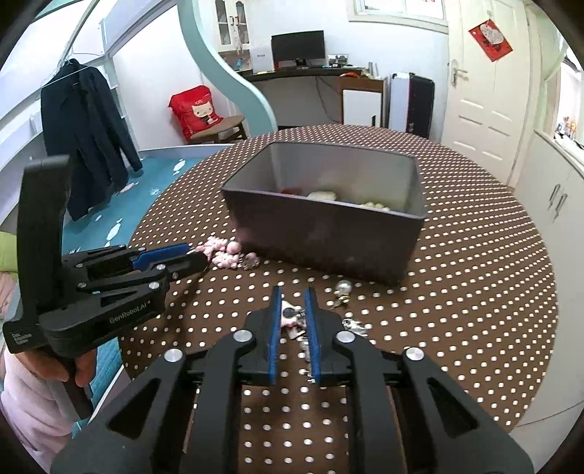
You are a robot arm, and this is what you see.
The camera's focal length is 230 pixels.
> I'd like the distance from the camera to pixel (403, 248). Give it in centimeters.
about 13.3 centimeters
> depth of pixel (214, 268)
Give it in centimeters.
about 19.3 centimeters
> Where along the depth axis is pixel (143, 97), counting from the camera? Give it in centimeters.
about 115.0 centimeters
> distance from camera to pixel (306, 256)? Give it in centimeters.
about 17.5 centimeters
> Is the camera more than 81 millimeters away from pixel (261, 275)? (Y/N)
Y
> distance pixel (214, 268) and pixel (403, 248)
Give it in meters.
about 0.155 meters
